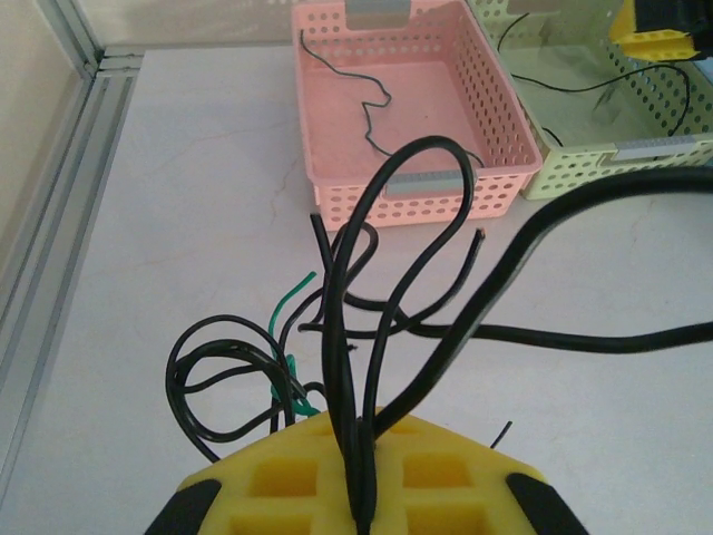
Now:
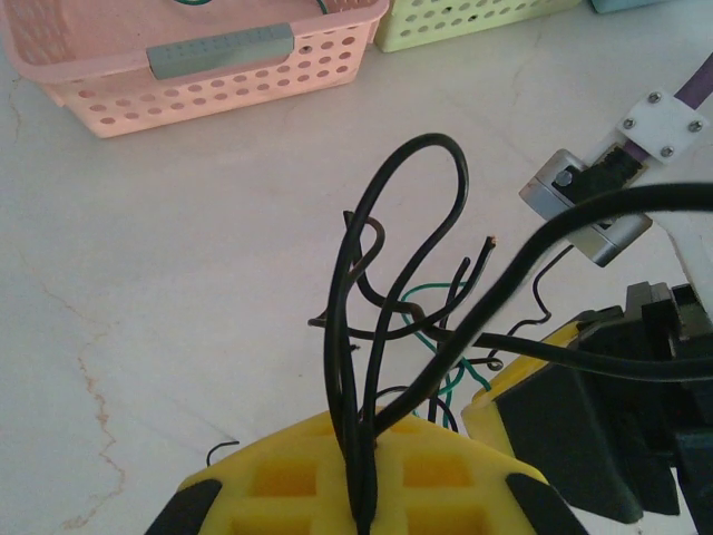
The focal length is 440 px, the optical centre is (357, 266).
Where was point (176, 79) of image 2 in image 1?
[390, 196]
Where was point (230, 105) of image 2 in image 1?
[414, 220]
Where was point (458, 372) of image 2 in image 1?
hidden
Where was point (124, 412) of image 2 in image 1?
hidden
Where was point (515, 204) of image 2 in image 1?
[633, 322]
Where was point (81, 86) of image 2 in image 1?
[336, 193]
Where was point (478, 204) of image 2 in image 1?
[600, 317]
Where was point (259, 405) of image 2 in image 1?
hidden
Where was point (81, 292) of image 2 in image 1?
[293, 329]
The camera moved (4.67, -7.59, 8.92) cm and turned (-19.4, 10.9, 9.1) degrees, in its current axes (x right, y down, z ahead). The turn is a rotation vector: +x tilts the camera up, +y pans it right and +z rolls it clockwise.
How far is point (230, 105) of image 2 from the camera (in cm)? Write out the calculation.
Match in image 1: (414, 220)
Lens distortion: small
Without the rotation = (414, 220) rotated by (19.4, -10.9, -9.1) degrees = (309, 56)
Disparity in x = 309 − 230 = 79 px
Pixels from centre = 309 − 357 = -48 px
Depth = (focal length × move right − pixels from centre × move ahead) ÷ disparity = (440 × 4.67 − (-48) × 8.92) ÷ 79 = (2054.8 − (-428.16)) ÷ 79 = 2482.96 ÷ 79 = 31.4 cm
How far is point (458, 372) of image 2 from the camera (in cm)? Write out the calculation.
Match in image 1: hidden, so can't triangulate
Depth by eye ≈ 29.8 cm
